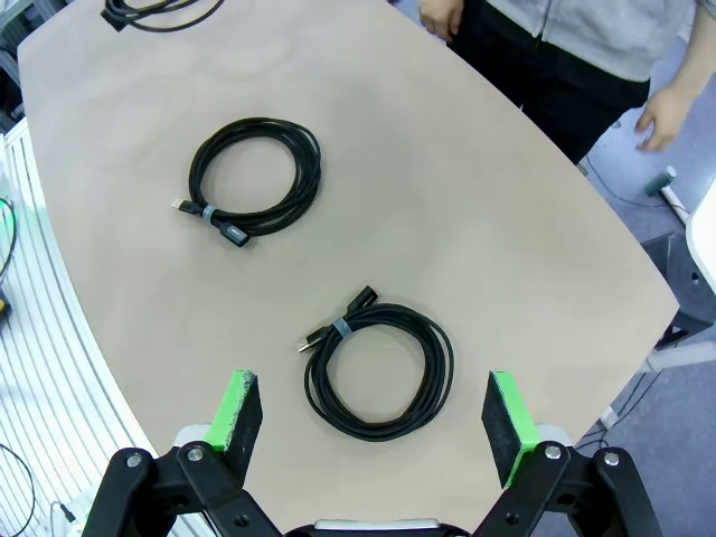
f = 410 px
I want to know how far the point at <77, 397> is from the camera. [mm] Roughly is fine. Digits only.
516
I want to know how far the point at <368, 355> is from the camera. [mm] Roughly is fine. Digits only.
399
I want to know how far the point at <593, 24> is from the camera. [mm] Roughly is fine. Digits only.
405
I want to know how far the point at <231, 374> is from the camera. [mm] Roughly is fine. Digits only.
391
